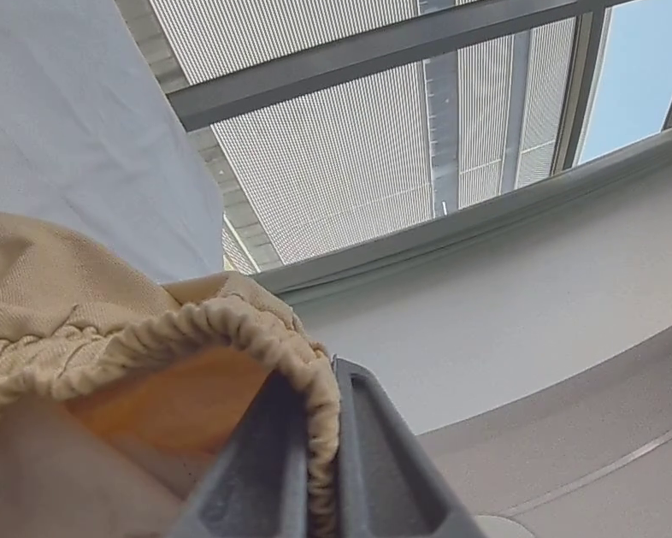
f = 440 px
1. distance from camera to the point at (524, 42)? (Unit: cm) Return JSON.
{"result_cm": 147.6}
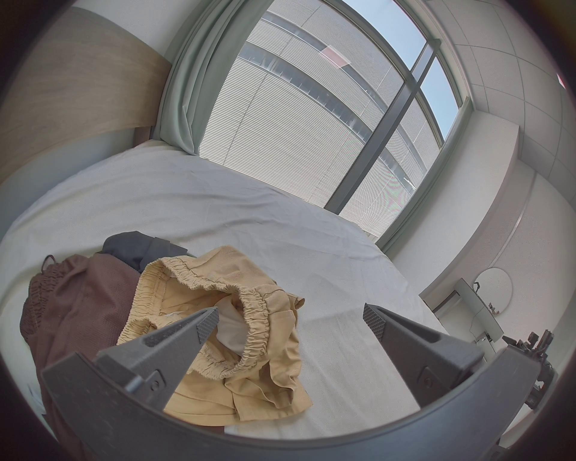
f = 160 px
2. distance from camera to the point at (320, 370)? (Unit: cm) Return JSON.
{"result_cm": 23.4}
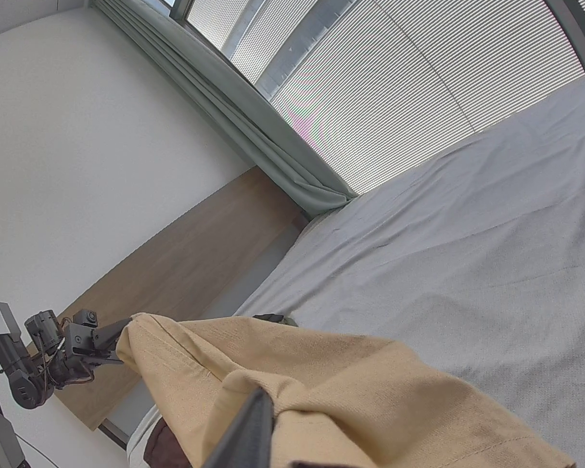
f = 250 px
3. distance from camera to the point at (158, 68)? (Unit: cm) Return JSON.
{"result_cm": 137.6}
